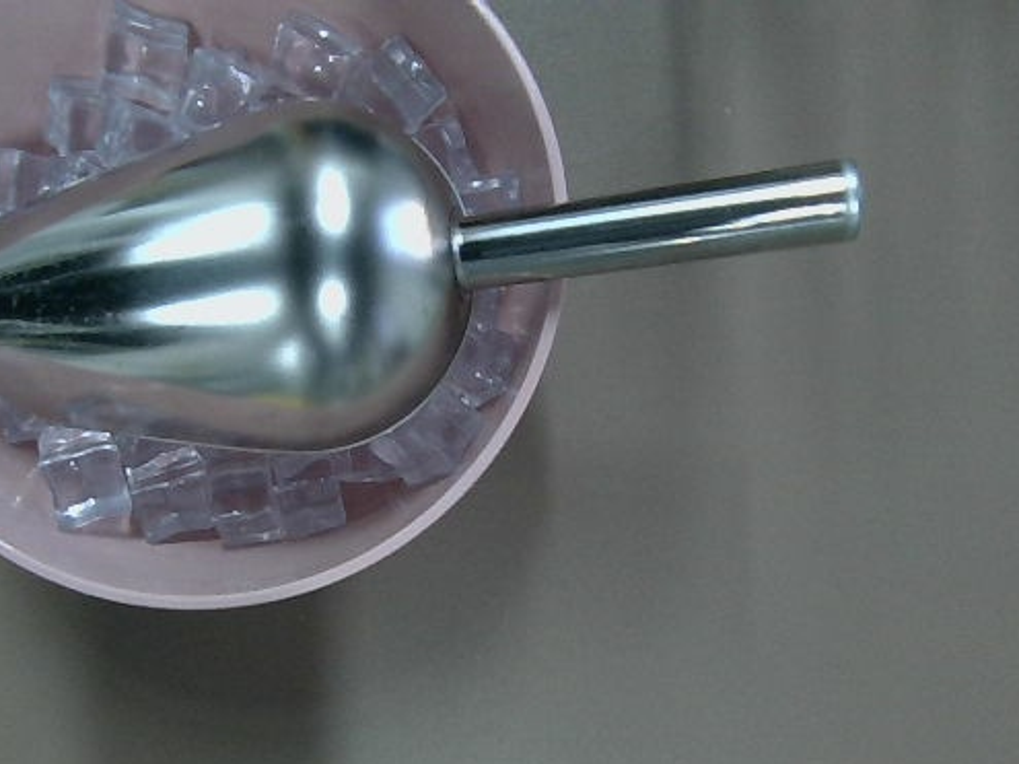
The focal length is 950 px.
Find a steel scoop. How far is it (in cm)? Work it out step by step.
Pixel: (258, 287)
Endpoints: (342, 110), (446, 365)
Size in pixels = √((446 - 342)² + (365 - 110)²) = 275 px
True size ≈ 7.1 cm
Distance = focal length × true size / size in pixels = 950 × 7.1 / 275 = 24.5 cm
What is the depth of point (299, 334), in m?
0.244
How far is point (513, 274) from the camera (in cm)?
24.1
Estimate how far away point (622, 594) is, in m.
0.346
